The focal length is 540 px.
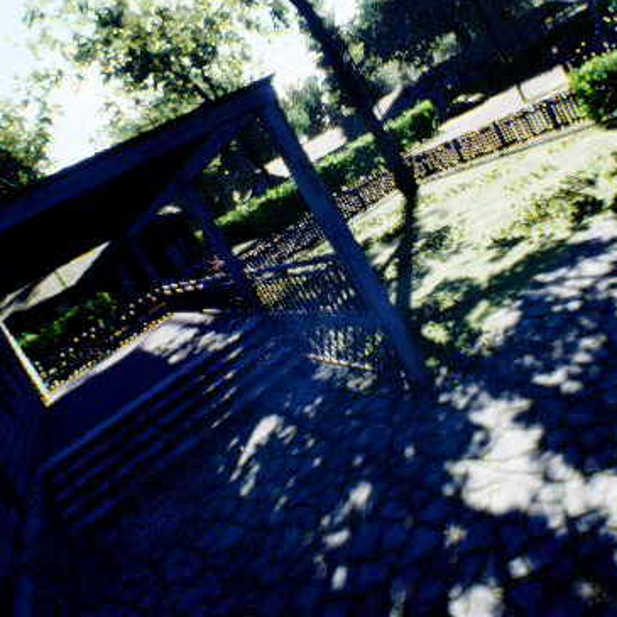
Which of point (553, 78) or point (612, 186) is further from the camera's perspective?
point (553, 78)

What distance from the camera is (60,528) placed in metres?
9.64

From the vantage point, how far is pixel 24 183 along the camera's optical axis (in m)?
56.0

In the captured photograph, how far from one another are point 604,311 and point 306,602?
458 cm

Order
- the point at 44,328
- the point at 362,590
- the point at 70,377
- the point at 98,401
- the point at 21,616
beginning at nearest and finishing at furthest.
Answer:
the point at 362,590, the point at 21,616, the point at 98,401, the point at 70,377, the point at 44,328

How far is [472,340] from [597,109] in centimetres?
1220

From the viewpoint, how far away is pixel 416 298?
419 inches

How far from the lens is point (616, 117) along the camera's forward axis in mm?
15191

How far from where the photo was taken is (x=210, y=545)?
22.7ft

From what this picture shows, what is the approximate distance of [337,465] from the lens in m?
6.85

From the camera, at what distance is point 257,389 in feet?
33.0

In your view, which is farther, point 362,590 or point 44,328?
point 44,328

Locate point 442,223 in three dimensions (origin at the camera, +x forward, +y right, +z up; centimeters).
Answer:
(1510, 385, 247)

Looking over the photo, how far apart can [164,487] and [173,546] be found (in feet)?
6.41

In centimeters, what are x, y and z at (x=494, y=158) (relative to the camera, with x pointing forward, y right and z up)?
(2018, 730, 592)

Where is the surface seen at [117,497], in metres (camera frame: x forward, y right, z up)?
(9.13, -2.96, -2.88)

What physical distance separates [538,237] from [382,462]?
581 centimetres

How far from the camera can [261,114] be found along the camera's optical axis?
649 cm

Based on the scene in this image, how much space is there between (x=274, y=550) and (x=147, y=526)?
3004 millimetres

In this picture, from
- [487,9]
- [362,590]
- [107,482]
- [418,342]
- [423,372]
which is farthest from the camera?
[487,9]

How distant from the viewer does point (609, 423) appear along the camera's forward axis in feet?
15.9

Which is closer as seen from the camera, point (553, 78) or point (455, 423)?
point (455, 423)

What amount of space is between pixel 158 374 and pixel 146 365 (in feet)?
6.22
